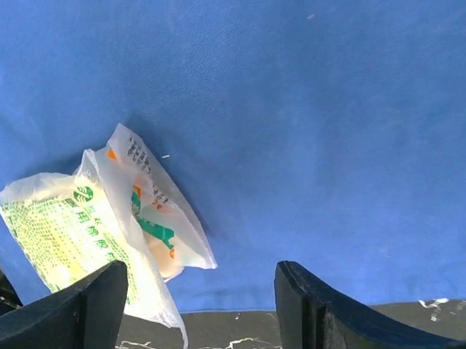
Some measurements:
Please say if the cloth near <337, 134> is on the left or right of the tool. right
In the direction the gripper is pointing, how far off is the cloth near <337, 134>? ~1.9 in
